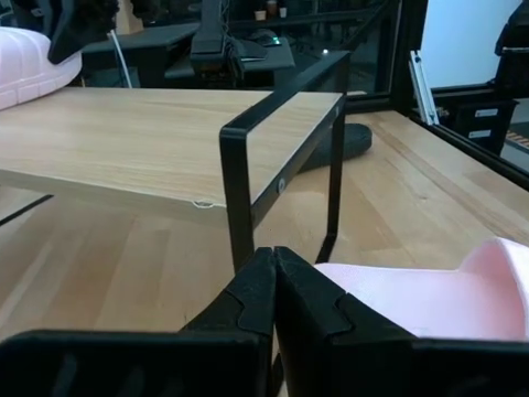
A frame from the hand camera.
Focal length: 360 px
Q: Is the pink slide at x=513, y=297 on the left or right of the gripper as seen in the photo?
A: right
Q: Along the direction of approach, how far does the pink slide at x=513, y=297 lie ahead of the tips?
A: 8.6 centimetres
